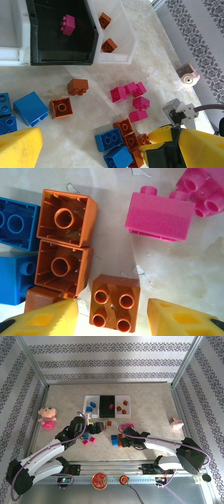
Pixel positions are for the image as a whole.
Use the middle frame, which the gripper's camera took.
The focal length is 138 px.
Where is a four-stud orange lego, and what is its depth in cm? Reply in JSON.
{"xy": [113, 302], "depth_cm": 9.0}
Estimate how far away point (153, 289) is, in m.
0.104
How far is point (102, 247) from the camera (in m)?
0.108
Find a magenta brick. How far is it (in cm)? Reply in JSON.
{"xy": [159, 217], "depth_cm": 6.9}
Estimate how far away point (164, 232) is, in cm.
6.9
